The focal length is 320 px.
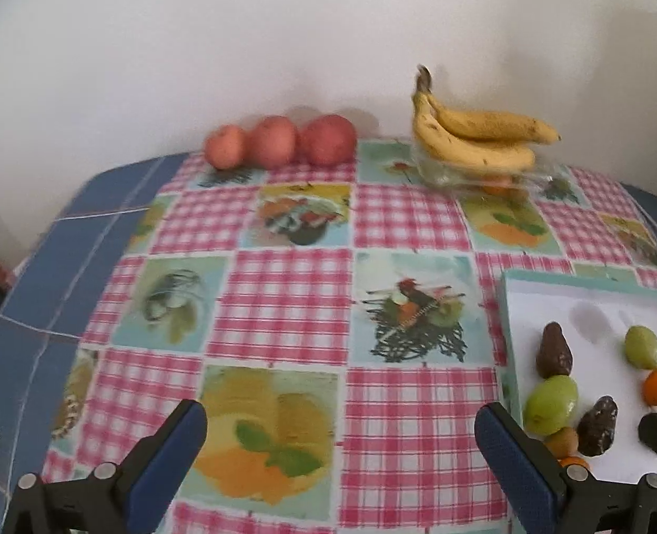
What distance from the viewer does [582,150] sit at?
1.377 ft

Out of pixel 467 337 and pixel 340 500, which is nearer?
pixel 340 500

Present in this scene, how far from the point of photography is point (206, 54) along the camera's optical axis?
0.41 metres

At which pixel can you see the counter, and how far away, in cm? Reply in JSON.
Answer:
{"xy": [279, 295], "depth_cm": 29.7}

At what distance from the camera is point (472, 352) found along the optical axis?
0.24 meters

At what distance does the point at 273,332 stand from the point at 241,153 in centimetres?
29.5

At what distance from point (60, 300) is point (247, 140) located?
343mm

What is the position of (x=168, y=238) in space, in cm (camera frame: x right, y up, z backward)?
(-19.7, 4.0, -36.6)

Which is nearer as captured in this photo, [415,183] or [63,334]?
[63,334]

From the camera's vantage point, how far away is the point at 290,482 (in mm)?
187

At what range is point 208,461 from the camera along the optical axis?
0.20 metres

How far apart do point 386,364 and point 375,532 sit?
13.0cm

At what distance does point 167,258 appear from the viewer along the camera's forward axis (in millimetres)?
344

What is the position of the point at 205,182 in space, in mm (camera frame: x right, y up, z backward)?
(-181, 129, -445)

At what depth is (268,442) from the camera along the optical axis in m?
0.21

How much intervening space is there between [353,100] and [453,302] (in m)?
0.35

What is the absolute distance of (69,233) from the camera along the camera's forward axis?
42.5 centimetres

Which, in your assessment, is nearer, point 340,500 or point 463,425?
point 340,500
